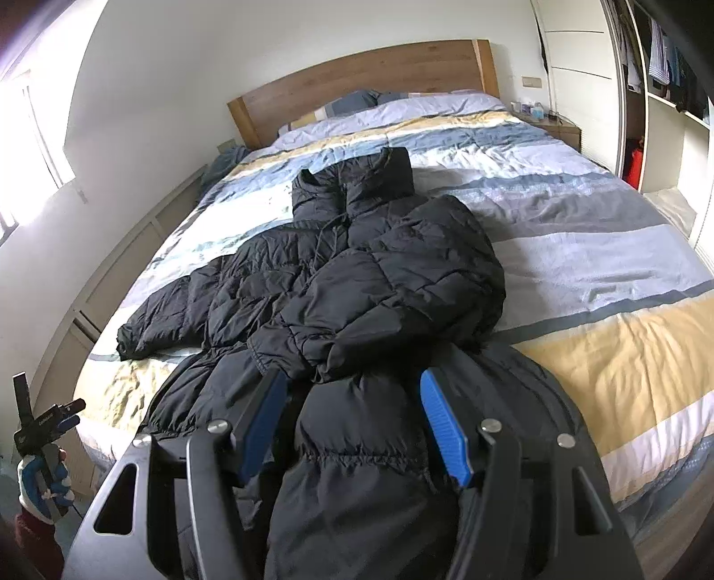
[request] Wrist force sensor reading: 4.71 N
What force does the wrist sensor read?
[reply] 4.71 N
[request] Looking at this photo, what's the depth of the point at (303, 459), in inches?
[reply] 8.5
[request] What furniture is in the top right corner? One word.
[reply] Wardrobe
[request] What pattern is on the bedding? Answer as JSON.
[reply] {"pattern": "stripes"}
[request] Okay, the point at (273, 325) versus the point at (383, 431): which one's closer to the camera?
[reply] point at (383, 431)
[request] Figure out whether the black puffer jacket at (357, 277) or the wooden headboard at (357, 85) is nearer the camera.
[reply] black puffer jacket
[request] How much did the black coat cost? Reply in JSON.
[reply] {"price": null, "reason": "can't tell from a photo"}
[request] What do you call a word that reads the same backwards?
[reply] A palindrome
